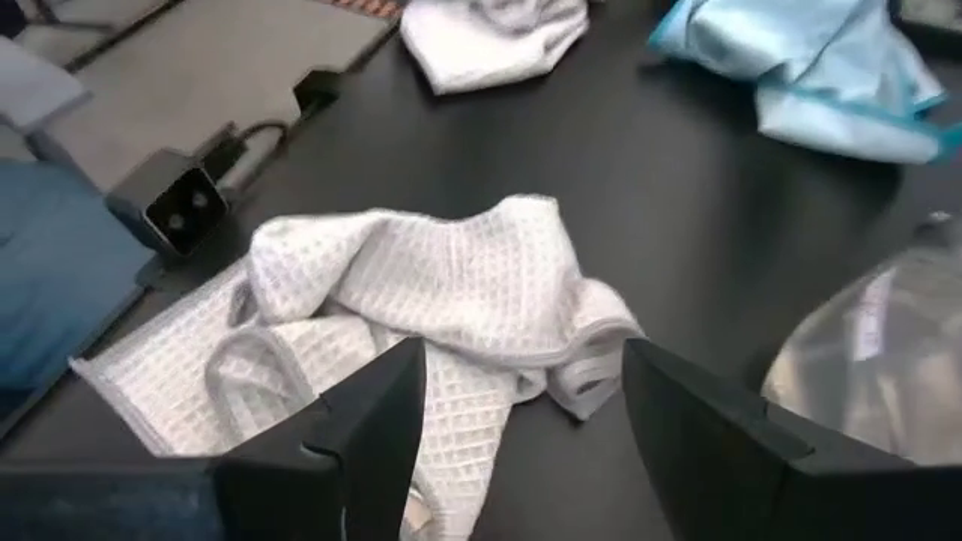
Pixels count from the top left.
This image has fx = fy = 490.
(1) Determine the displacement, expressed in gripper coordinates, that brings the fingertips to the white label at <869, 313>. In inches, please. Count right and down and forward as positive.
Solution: (+5.4, +0.9, +2.8)
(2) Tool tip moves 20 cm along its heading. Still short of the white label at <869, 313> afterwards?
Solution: No
